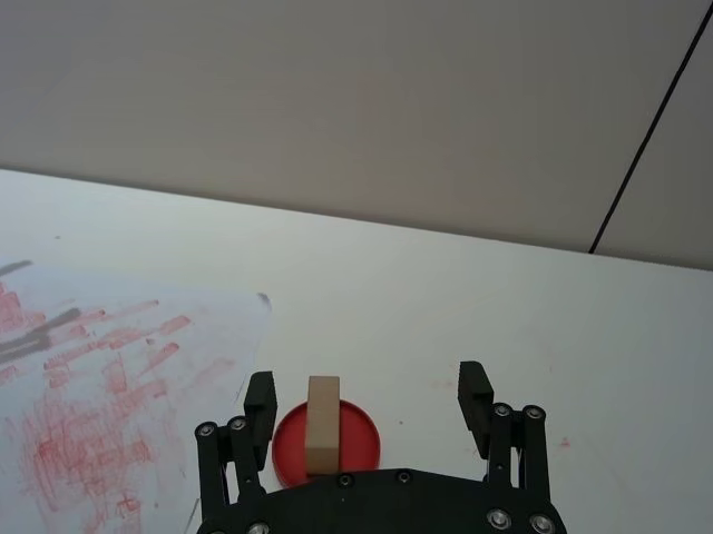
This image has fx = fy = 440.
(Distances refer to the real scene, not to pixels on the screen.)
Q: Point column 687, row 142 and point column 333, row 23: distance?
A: 13.2 in
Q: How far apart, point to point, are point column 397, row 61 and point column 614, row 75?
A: 7.3 in
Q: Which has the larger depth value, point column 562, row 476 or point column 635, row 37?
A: point column 635, row 37
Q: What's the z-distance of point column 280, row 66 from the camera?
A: 14.9 in
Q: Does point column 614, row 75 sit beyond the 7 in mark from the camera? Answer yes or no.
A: yes
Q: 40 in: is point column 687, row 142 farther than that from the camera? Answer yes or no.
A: no
